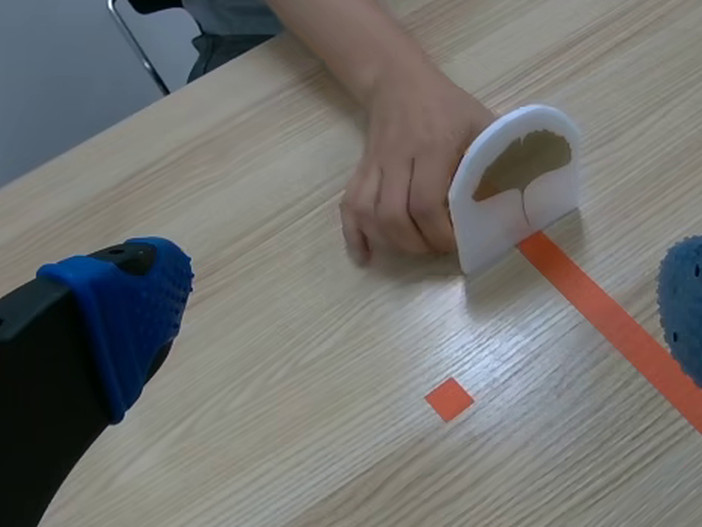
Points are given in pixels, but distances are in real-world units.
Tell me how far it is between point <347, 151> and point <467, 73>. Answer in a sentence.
A straight line from point <347, 151> to point <467, 73> would be 11.3 centimetres long.
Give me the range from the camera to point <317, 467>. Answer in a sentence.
The range from the camera to point <317, 467> is 32.7 centimetres.
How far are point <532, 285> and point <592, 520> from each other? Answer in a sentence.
The segment joining point <532, 285> and point <592, 520> has a length of 12.9 centimetres.
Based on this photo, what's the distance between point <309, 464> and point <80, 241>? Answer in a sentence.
Measured point to point, point <309, 464> and point <80, 241> are 26.2 centimetres apart.
